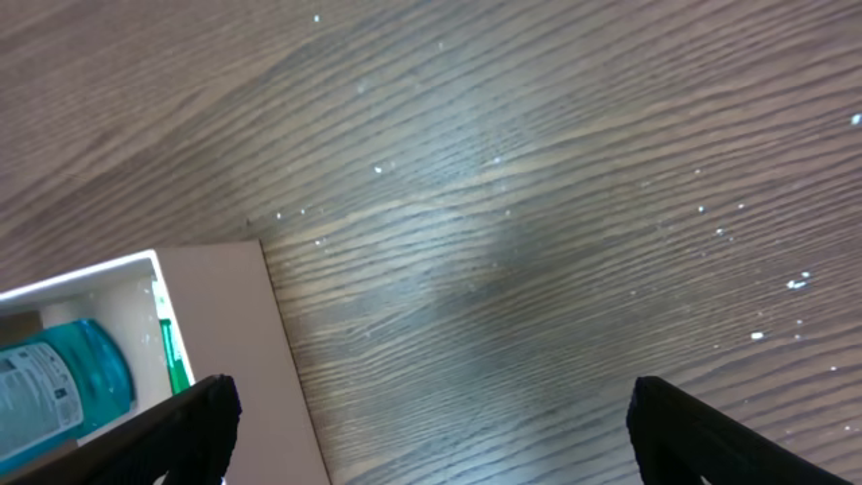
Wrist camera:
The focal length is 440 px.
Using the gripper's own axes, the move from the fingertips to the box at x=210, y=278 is 0.119 m left, 0.046 m down and 0.135 m forward.
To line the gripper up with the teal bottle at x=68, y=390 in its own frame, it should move 0.226 m left and 0.127 m down.
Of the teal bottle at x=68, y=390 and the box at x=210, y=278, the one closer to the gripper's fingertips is the box.
